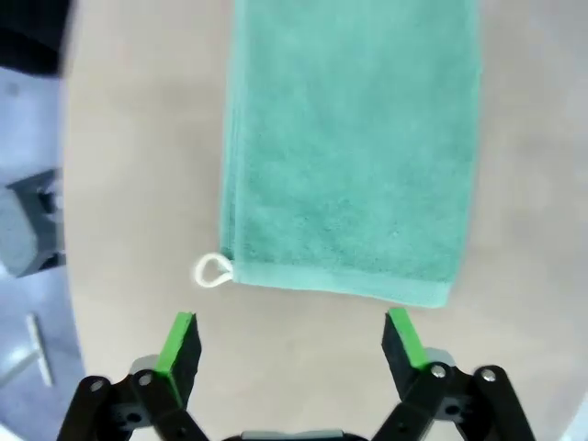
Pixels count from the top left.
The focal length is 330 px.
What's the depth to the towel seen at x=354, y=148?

The photo places the towel seen at x=354, y=148 at a depth of 22.3 centimeters.

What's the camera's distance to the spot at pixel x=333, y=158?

Looking through the camera, the spot at pixel x=333, y=158 is about 22.6 centimeters away.

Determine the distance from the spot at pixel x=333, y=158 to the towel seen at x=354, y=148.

The 3D distance between the spot at pixel x=333, y=158 and the towel seen at x=354, y=148 comes to 1.6 centimeters.

